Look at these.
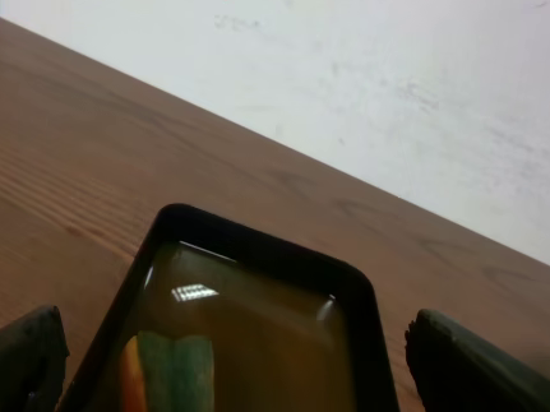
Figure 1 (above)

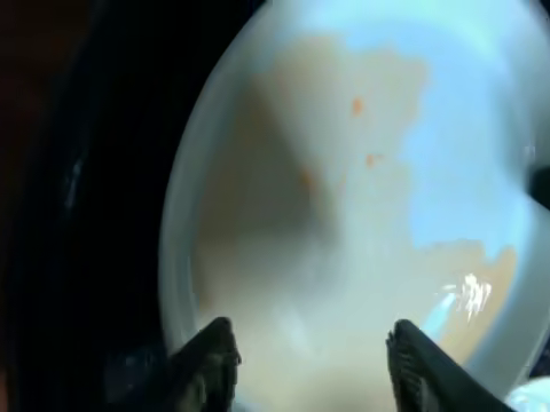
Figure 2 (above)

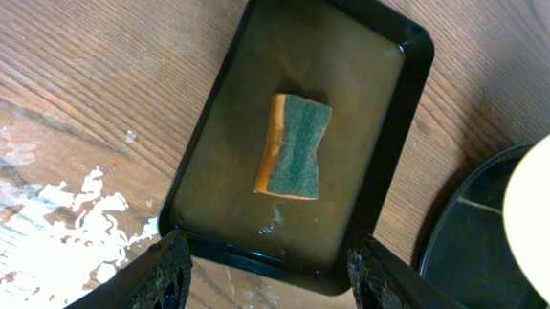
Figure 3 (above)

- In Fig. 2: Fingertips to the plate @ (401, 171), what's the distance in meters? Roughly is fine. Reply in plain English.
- The straight-line distance between the gripper tips and the plate @ (401, 171) is 0.07m.
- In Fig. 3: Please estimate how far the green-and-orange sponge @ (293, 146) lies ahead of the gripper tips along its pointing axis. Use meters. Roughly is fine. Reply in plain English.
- Along the gripper's pointing direction, the green-and-orange sponge @ (293, 146) lies ahead of the fingertips by 0.17m.
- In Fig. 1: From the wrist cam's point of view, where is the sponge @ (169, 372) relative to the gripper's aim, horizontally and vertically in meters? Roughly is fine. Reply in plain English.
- The gripper is lined up with the sponge @ (169, 372) once it moves 0.04m to the left and 0.13m down.
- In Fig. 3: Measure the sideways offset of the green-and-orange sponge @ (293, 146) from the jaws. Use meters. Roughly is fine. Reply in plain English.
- For the fingers to line up with the green-and-orange sponge @ (293, 146), the hand should shift 0.02m to the right.
